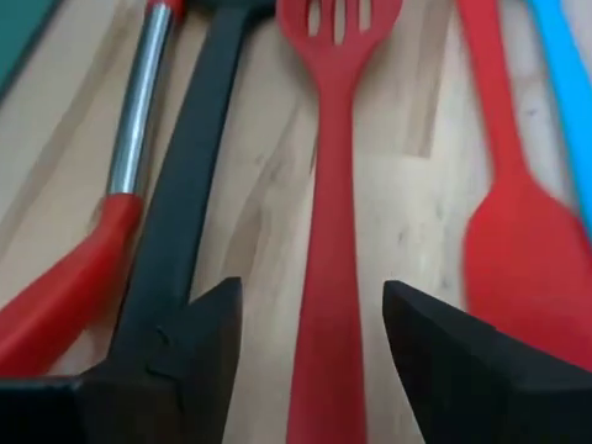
is the camera less than 2.3 inches away from the red silicone spatula near (521, 248)
[a] Yes [b] No
b
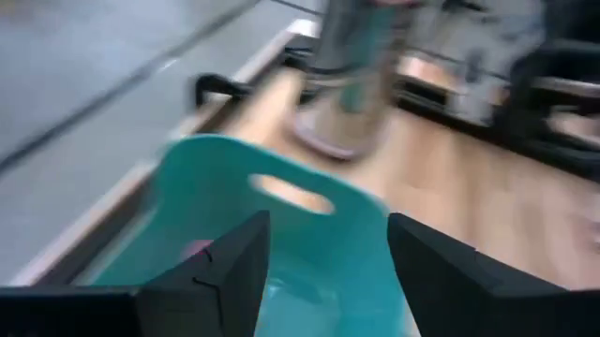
is the camera less than 5 inches away from the spot at pixel (489, 274)
[a] Yes [b] No
a
